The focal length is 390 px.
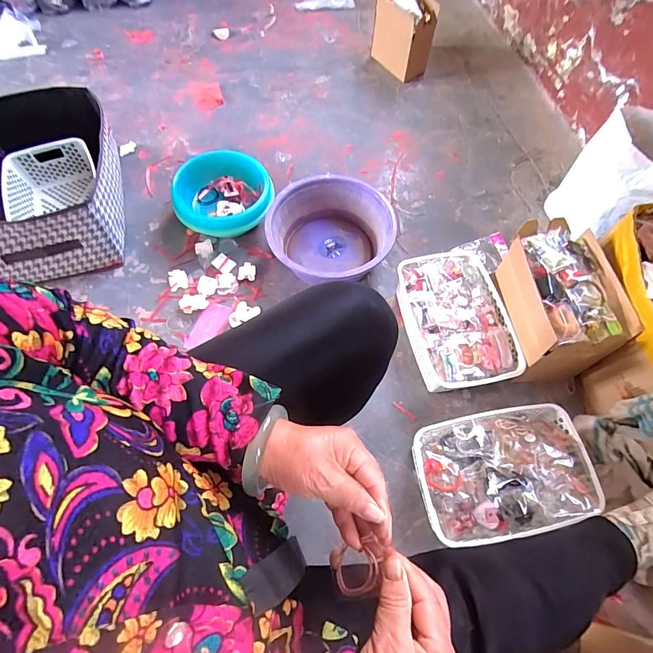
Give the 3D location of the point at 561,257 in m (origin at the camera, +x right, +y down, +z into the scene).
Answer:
(0.436, -0.128, 0.716)

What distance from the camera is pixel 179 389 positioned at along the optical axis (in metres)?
0.317

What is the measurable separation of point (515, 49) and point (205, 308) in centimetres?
135.9

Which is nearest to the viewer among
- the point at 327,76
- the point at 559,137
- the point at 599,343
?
the point at 599,343

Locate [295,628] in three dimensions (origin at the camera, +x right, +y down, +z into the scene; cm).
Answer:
(-2.5, 23.8, 30.5)

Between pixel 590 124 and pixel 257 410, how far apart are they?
4.338 ft

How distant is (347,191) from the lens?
94.6 cm

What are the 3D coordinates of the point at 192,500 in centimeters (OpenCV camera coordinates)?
(-8.3, 10.7, 23.8)

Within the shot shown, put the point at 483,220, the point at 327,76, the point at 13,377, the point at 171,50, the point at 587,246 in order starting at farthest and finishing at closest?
the point at 171,50
the point at 327,76
the point at 483,220
the point at 587,246
the point at 13,377

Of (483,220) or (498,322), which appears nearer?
(498,322)

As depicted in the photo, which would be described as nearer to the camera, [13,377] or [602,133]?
[13,377]

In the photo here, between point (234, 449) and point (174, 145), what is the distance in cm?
112.6

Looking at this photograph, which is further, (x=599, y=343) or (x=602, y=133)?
(x=602, y=133)

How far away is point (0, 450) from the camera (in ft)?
0.547

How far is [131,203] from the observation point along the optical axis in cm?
108.7

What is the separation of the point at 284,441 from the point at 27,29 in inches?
85.67

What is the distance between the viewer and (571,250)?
0.730 m

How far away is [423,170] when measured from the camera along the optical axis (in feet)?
3.604

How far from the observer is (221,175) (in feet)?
3.249

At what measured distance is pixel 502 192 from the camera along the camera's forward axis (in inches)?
42.42

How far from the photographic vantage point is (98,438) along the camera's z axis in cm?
20.7

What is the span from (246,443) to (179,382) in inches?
2.97

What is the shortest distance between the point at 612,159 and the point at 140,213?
1.146m
